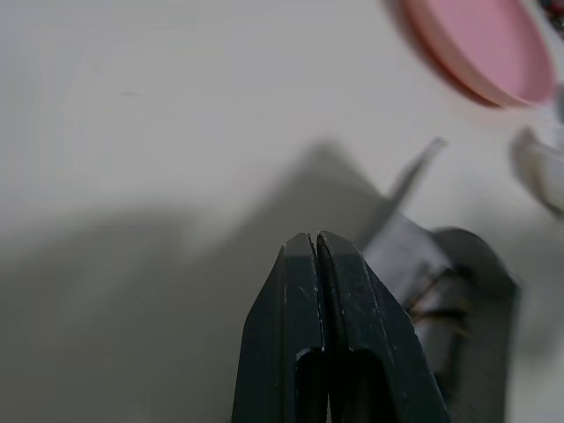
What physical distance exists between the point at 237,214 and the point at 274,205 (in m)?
0.019

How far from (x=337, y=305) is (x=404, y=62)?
24.2 centimetres

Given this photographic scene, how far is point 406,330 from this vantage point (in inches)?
2.45

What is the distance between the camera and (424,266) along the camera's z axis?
0.180 m

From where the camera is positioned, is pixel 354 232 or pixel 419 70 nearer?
pixel 354 232

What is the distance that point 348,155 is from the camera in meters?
0.190

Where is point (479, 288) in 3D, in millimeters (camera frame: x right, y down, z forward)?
(107, 41, 184)

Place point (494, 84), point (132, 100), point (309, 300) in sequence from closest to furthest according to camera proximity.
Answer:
1. point (309, 300)
2. point (132, 100)
3. point (494, 84)

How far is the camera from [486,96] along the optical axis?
0.269m

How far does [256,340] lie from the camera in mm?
61

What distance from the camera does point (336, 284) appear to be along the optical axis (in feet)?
0.228

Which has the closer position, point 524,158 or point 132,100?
point 132,100

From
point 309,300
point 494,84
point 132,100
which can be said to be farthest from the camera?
point 494,84

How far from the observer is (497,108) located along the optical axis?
0.987ft

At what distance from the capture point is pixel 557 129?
0.350 meters

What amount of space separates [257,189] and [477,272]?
12.5 centimetres

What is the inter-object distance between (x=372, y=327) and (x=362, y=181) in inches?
5.31

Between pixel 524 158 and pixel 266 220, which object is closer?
pixel 266 220

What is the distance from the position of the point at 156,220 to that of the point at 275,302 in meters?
0.078

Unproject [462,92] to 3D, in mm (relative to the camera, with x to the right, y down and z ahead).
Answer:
(148, -99, 280)

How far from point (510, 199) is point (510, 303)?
123mm

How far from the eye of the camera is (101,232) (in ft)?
0.392

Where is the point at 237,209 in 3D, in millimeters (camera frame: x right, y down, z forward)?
(-19, -2, 147)
